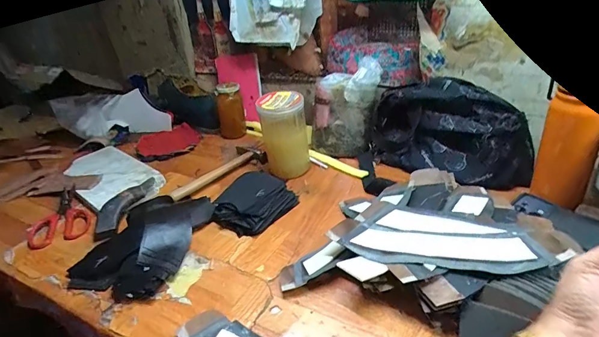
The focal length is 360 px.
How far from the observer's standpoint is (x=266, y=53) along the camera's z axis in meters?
1.032

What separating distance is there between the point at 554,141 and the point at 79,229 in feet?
2.824

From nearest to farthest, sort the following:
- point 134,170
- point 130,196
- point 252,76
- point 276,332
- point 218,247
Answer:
point 276,332 → point 218,247 → point 130,196 → point 134,170 → point 252,76

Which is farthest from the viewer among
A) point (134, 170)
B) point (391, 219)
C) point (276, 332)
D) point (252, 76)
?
point (252, 76)

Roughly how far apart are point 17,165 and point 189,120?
1.678 ft

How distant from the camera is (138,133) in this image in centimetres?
113.9

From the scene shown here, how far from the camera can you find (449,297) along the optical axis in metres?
0.433

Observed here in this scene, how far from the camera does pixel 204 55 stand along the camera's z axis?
1.146 meters

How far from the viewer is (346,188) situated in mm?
731

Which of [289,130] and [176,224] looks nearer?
[176,224]

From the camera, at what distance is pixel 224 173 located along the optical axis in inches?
31.64

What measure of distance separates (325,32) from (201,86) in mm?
541

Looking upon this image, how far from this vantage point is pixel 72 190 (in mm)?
816

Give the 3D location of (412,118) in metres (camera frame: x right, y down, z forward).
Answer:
(0.236, -0.104, 0.752)

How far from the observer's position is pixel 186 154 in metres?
0.958

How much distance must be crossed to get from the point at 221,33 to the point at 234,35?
76 millimetres

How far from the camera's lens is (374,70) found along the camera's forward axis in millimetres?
798

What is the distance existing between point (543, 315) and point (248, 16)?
0.953 m

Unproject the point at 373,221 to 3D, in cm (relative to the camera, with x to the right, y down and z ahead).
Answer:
(11.6, 8.3, 57.0)

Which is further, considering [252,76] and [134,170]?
[252,76]

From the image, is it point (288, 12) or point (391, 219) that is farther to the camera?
point (288, 12)

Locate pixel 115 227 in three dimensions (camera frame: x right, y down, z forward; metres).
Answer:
(-0.346, 0.111, 0.679)

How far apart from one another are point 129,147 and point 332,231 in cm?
70.1
